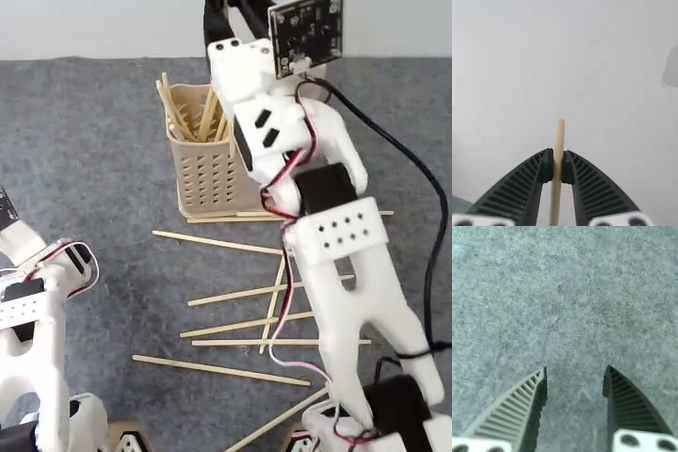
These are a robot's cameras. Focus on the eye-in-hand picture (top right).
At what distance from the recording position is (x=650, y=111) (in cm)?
32.7

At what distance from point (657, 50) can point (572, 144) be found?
0.690ft

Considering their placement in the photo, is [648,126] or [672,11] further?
[648,126]

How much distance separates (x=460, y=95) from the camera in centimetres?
46.0

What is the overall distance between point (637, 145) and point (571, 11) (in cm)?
24.1

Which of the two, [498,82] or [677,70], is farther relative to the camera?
[498,82]

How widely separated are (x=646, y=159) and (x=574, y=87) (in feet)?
0.556

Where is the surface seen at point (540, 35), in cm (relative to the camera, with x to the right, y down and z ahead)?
(-4.2, -13.1, 36.3)

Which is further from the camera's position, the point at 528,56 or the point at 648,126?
the point at 528,56

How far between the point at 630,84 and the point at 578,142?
139mm

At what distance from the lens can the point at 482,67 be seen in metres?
0.423

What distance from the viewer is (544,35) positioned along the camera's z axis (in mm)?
361

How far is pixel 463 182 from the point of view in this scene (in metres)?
0.518

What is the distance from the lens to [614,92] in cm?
34.0

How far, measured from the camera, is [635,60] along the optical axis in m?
0.318

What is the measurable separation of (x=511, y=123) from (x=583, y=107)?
0.156m

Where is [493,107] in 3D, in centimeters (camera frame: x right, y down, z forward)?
(-14.5, -1.1, 43.7)

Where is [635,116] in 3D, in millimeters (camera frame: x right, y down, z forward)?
(114, 6, 337)

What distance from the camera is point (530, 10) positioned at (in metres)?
0.359

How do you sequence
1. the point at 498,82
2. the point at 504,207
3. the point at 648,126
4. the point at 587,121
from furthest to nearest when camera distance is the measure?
the point at 498,82
the point at 587,121
the point at 648,126
the point at 504,207

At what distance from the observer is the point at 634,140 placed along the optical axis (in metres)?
0.347

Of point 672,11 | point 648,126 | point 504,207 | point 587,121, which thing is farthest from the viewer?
point 587,121

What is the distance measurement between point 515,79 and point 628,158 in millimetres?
248
